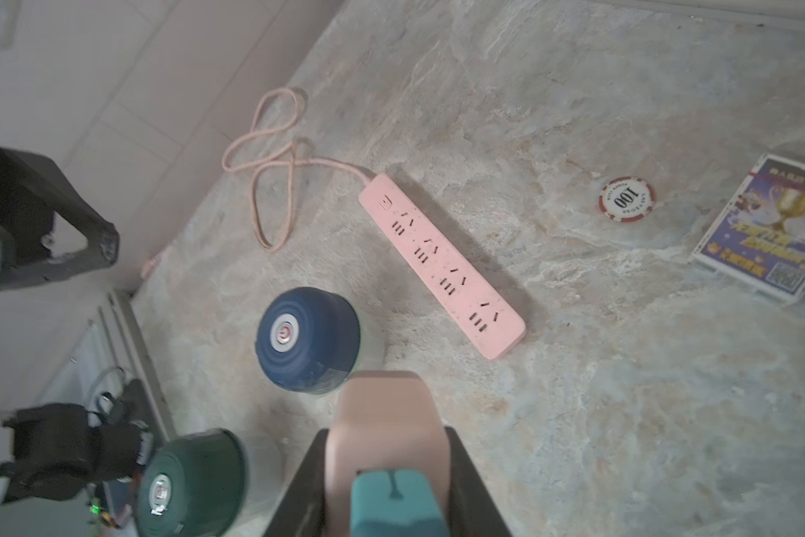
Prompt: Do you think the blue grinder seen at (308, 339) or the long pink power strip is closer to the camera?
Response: The blue grinder is the nearer one.

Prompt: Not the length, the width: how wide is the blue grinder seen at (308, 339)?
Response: That'd be about 94 mm.

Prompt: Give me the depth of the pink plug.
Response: Roughly 82 mm from the viewpoint.

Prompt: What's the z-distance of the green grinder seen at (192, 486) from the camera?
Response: Roughly 301 mm.

